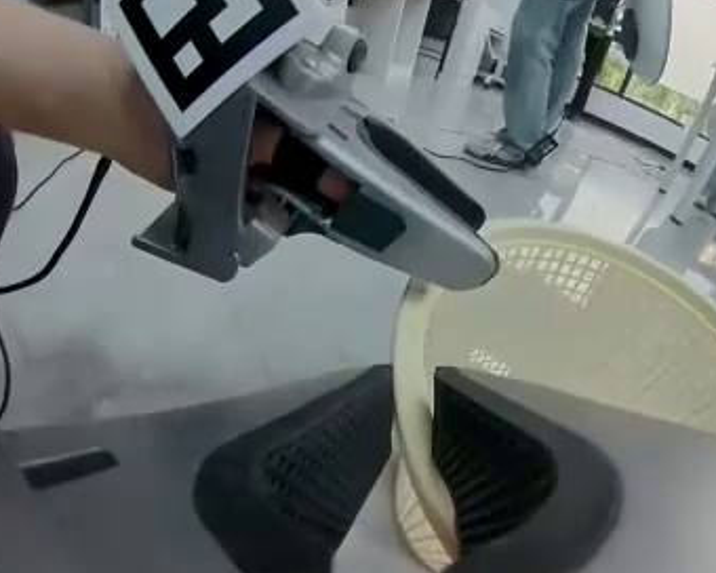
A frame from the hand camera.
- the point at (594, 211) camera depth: 877 mm
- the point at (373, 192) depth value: 128 mm
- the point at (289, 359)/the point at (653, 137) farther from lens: the point at (653, 137)
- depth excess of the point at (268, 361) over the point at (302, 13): 322 mm
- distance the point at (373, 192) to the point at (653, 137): 4194 mm
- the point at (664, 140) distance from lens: 2258 mm
